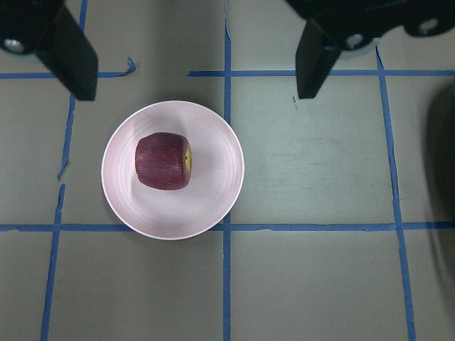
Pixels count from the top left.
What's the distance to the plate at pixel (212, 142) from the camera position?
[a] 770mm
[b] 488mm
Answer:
b
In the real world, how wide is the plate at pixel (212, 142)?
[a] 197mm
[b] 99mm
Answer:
a
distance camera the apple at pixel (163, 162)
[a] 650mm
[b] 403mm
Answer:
b
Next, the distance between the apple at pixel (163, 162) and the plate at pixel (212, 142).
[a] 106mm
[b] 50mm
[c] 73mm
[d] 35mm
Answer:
a
